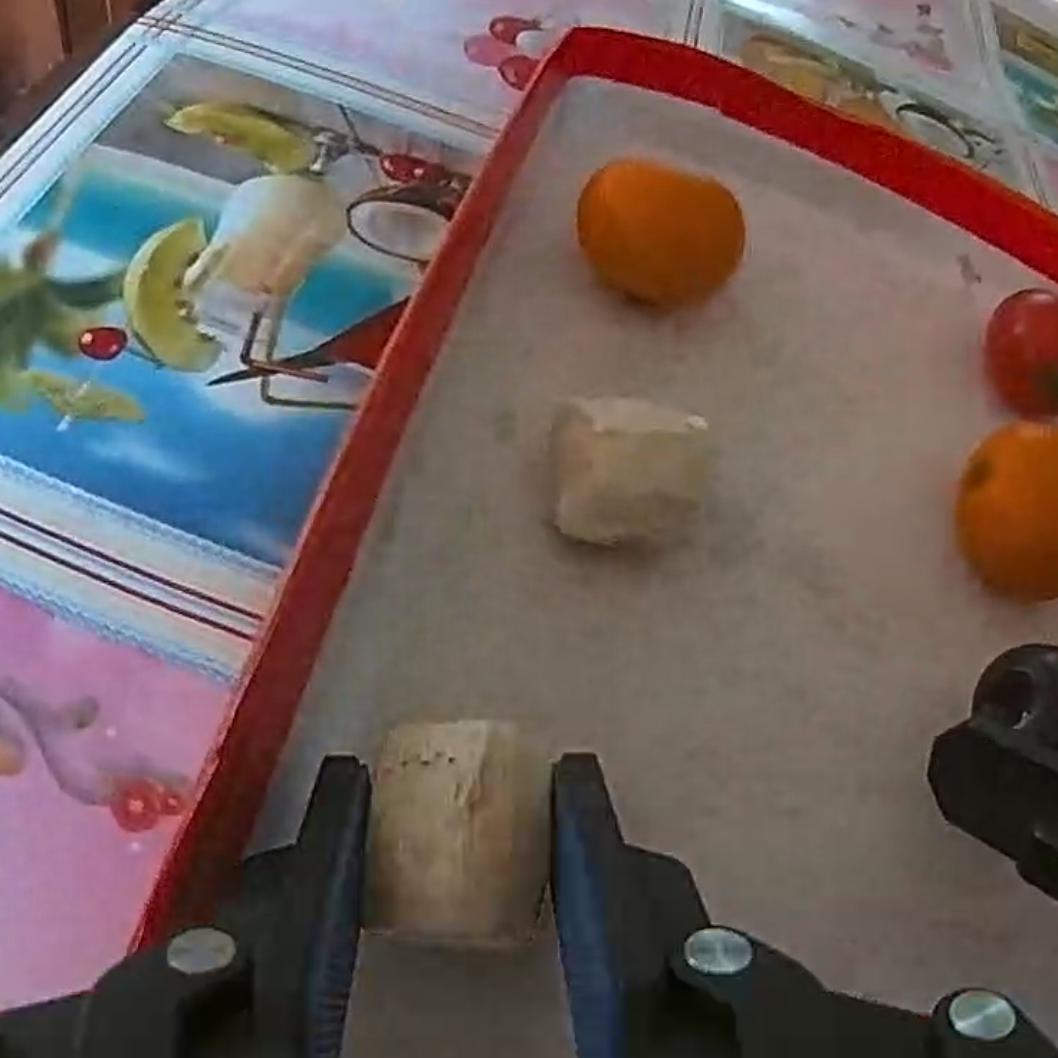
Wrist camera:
Determine the physical width of the pale chunk at (628, 463).
2.5 cm
How far from the camera would you say the tomato at (1044, 352) is?
16.7 cm
Distance of the pale chunk at (628, 463) from the lens?
13.7 cm
